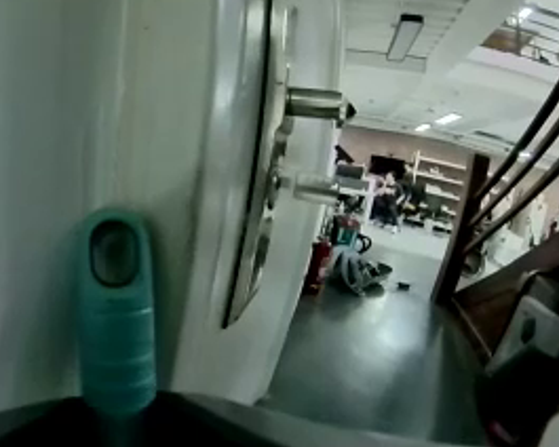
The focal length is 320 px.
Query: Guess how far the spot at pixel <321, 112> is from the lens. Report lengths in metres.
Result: 0.267 metres
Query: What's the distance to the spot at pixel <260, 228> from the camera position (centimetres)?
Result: 28.6 centimetres
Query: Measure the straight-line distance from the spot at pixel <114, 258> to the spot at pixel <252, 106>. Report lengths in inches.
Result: 6.8 inches
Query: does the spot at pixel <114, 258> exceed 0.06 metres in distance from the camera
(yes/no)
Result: Yes
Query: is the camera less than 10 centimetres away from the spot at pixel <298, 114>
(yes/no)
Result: No
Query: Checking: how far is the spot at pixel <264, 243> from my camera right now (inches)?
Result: 11.7 inches
